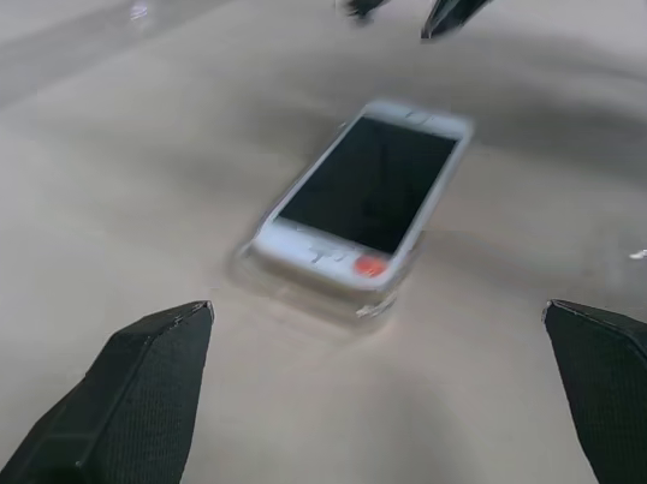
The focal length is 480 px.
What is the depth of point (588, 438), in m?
0.083
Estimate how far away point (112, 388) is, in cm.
6.3
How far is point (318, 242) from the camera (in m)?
0.184
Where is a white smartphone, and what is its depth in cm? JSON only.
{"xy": [348, 225], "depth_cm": 19.1}
